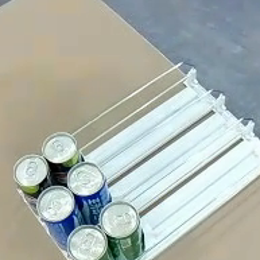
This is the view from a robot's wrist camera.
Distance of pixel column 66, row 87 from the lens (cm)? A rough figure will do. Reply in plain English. Along the camera's viewing axis, pixel column 66, row 87 is 92 centimeters out.
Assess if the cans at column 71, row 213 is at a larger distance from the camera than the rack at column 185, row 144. no
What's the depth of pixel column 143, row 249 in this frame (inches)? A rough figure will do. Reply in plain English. Seen from the camera, pixel column 143, row 249 lies at a depth of 27 inches.
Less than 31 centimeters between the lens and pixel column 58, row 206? no
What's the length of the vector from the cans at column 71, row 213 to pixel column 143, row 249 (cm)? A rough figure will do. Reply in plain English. The Euclidean distance from the cans at column 71, row 213 to pixel column 143, row 249 measures 14 centimeters.
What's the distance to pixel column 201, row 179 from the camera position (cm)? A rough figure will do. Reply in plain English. Looking through the camera, pixel column 201, row 179 is about 79 centimeters away.
